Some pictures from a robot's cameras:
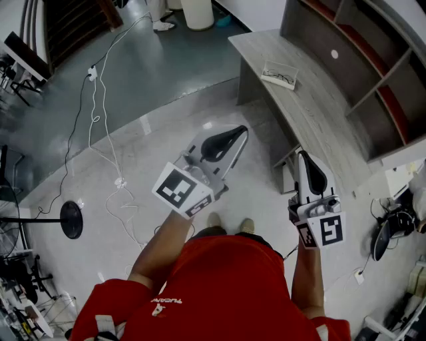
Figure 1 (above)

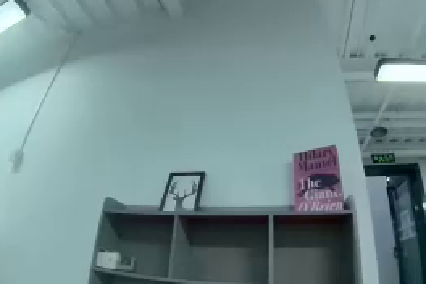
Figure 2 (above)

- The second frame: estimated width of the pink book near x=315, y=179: 6.3 inches
